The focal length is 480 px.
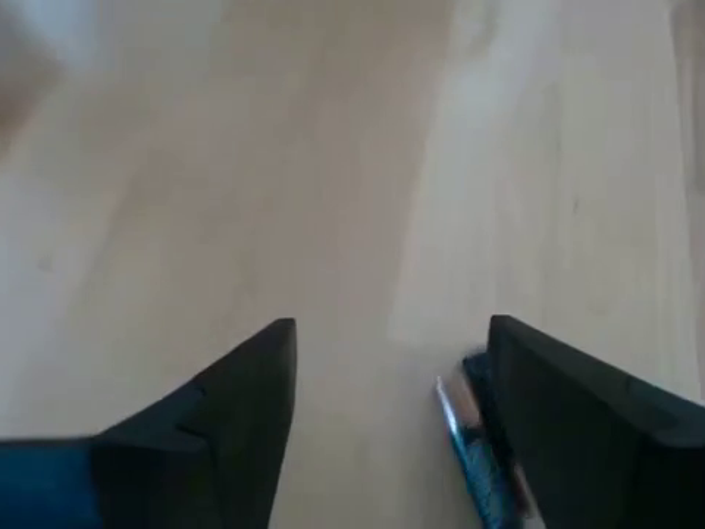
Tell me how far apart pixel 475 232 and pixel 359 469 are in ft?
0.263

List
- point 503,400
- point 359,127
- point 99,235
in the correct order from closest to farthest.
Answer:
point 503,400
point 99,235
point 359,127

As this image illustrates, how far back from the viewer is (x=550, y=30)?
19.6 centimetres

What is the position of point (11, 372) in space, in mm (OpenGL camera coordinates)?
(-95, -30, -132)

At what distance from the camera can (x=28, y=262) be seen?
5.75 inches

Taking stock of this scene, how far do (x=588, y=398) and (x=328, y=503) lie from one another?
0.077 m

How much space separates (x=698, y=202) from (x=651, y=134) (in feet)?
0.099

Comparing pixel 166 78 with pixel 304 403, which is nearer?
pixel 304 403

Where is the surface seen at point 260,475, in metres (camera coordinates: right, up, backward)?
(-0.015, -0.034, -0.076)

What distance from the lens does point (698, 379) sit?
138mm

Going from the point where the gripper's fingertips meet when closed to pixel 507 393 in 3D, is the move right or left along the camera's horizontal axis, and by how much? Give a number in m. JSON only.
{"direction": "right", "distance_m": 0.021}

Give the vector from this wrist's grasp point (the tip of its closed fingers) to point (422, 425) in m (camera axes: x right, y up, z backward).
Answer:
(0.009, -0.025, -0.021)

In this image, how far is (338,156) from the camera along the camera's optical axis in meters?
0.166

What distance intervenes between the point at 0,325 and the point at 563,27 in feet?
0.754

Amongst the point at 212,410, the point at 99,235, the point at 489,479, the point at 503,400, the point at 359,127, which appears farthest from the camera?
the point at 359,127

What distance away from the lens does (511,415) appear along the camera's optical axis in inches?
3.71

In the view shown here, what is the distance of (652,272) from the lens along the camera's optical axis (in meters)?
0.152

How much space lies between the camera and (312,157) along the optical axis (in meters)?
0.166

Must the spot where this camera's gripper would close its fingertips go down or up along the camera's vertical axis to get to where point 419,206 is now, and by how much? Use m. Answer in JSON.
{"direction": "up", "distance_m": 0.038}

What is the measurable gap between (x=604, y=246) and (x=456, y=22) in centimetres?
10.9

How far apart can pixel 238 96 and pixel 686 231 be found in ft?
0.531

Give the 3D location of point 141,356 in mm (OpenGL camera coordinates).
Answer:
(-60, -26, -135)

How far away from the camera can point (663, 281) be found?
150 millimetres

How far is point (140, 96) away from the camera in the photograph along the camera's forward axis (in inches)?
6.90

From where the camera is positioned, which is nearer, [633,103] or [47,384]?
[47,384]

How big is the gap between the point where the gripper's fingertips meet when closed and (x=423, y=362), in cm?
3.1

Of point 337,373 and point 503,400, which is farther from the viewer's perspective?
point 337,373
